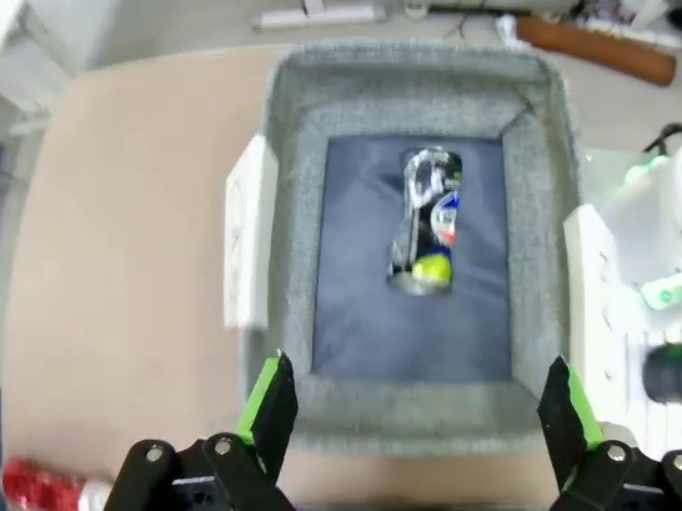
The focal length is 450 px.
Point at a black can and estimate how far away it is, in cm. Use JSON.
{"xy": [419, 269], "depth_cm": 32.9}
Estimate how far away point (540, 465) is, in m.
0.31
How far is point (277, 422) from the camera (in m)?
0.12
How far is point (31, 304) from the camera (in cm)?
33.5
